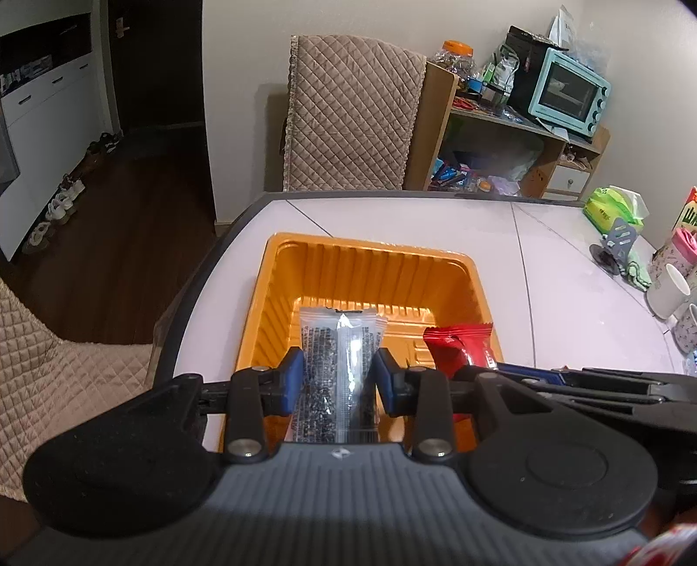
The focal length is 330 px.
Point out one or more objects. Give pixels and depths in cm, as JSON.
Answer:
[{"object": "green tissue pack", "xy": [614, 209], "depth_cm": 53.5}, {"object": "quilted chair", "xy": [353, 112], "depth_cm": 96.4}, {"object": "orange plastic tray", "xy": [366, 270], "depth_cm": 33.6}, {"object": "metal stand", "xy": [617, 248], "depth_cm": 45.5}, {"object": "blue oven", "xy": [570, 94], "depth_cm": 93.1}]

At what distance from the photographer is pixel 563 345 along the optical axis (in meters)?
0.348

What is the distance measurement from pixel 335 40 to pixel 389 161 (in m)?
0.471

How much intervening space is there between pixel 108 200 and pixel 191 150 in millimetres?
738

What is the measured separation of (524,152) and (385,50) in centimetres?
75.1

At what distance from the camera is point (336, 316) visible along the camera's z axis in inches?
6.64

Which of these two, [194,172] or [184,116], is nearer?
[194,172]

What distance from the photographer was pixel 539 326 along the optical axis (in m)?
0.367

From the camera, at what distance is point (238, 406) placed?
0.253 ft

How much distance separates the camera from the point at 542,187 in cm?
114.7

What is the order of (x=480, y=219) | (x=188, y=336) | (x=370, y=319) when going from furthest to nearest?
1. (x=480, y=219)
2. (x=188, y=336)
3. (x=370, y=319)

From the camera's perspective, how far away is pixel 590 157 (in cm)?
110.0

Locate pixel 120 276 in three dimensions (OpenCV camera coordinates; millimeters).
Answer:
(-1011, 4, 1255)

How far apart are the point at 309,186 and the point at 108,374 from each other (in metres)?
0.868

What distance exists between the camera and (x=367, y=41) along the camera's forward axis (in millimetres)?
814

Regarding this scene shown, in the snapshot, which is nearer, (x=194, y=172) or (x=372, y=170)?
(x=372, y=170)

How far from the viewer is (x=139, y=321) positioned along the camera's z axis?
43.89 inches

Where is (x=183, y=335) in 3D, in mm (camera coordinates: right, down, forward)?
(-161, 62, 304)
